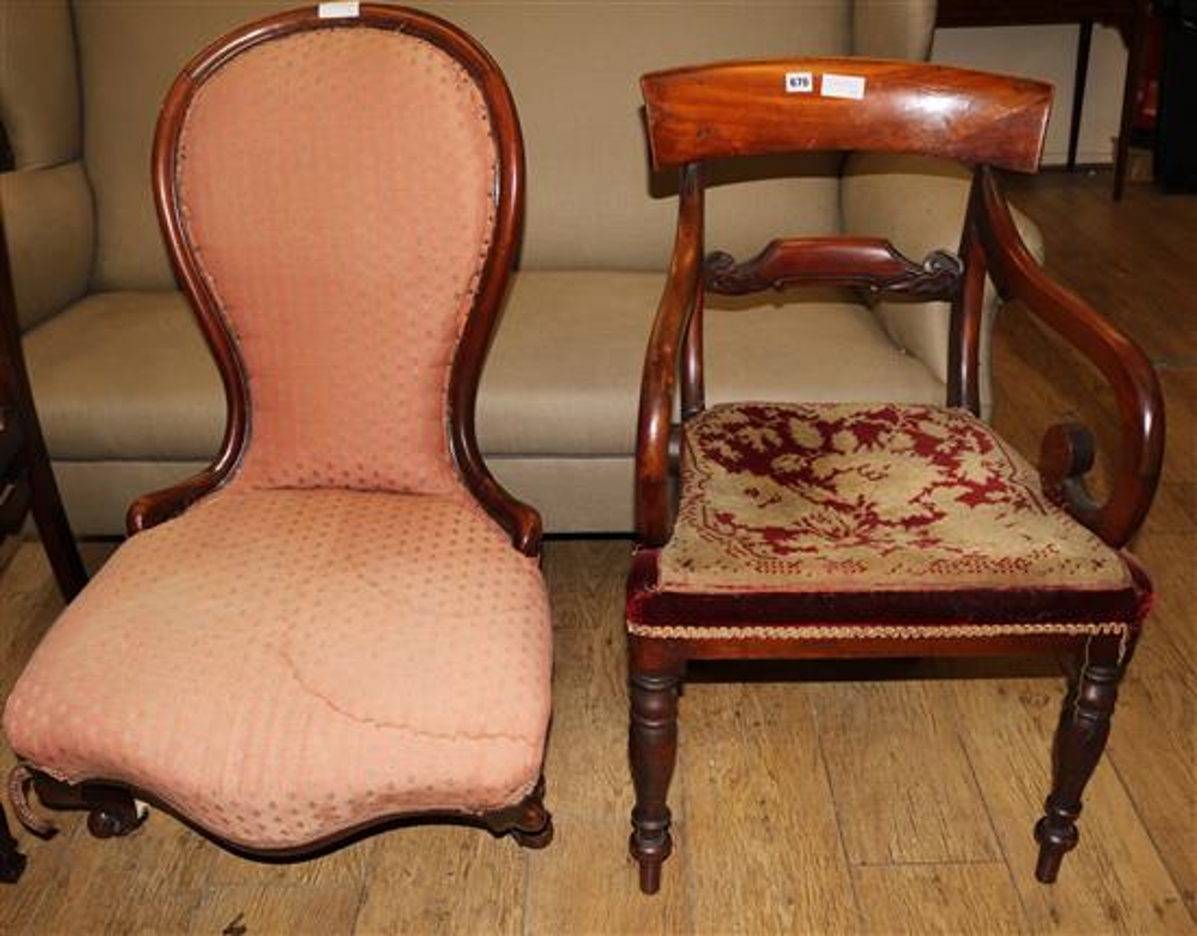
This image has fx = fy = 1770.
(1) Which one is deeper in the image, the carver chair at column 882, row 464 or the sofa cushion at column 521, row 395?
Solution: Of the sofa cushion at column 521, row 395 and the carver chair at column 882, row 464, the more distant from the viewpoint is the sofa cushion.
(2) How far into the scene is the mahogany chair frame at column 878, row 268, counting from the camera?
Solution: Seen from the camera, the mahogany chair frame at column 878, row 268 lies at a depth of 2.08 meters.
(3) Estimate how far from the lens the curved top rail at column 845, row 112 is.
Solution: The camera sees the curved top rail at column 845, row 112 at a depth of 1.99 meters.
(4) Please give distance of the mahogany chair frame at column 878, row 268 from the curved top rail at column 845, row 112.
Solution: Going straight from the mahogany chair frame at column 878, row 268 to the curved top rail at column 845, row 112 covers 0.19 meters.
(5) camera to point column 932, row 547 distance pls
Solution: From the lens, point column 932, row 547 is about 1.81 meters away.
